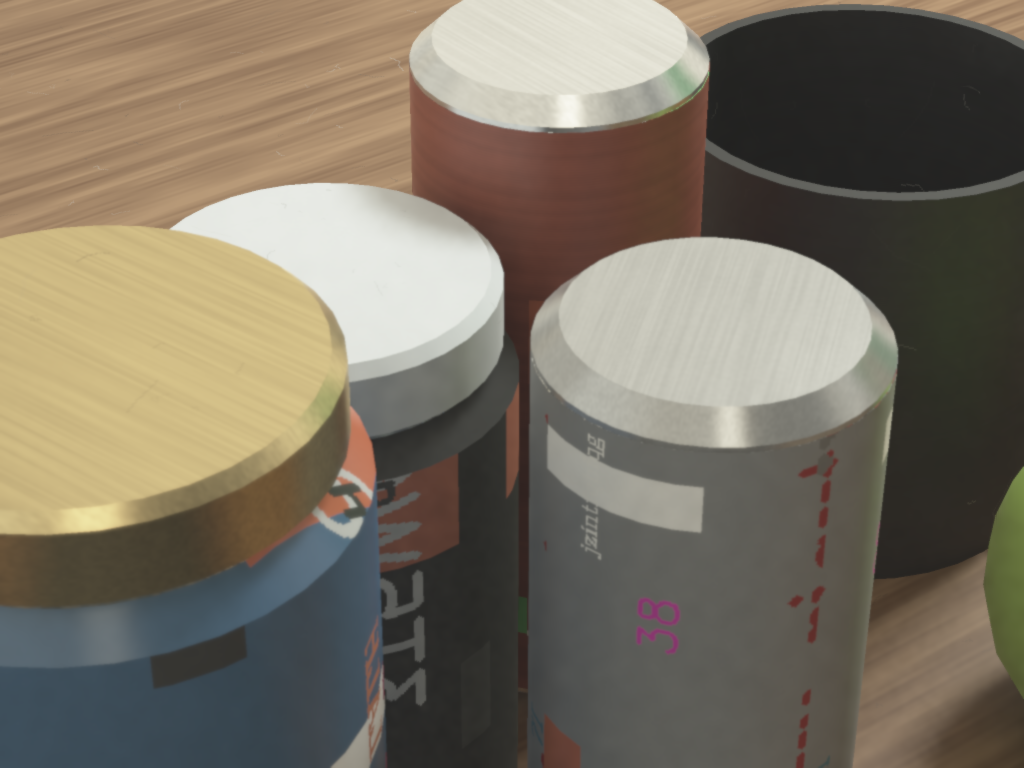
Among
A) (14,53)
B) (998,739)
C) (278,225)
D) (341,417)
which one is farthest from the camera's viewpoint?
(14,53)

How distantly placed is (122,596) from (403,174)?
37.3 cm

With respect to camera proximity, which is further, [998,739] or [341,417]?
[998,739]

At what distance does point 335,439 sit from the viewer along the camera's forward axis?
0.304 meters

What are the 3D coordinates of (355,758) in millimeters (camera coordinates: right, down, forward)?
(-22, 52, 327)

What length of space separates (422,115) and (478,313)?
0.161 ft

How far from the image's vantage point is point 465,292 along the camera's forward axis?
38.5 cm

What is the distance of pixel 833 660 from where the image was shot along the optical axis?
35.4 cm

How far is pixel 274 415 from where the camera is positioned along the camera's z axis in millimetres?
296

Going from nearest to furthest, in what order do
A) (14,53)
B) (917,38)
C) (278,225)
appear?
(278,225) < (917,38) < (14,53)

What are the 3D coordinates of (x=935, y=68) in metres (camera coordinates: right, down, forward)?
(0.093, -0.070, 0.525)

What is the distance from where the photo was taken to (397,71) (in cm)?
70.1

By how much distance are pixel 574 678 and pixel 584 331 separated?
0.055m

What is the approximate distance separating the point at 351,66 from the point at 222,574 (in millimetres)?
426

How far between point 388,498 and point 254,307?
6.9cm

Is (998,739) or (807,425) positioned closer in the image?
(807,425)

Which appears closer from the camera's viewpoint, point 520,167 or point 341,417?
point 341,417

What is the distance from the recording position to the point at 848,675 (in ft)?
1.184

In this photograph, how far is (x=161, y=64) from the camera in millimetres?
705

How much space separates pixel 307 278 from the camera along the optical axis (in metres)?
0.389

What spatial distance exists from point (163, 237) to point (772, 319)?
8.7 cm

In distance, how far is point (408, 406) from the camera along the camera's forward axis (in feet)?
1.229

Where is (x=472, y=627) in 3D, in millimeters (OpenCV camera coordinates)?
(-7, 42, 406)
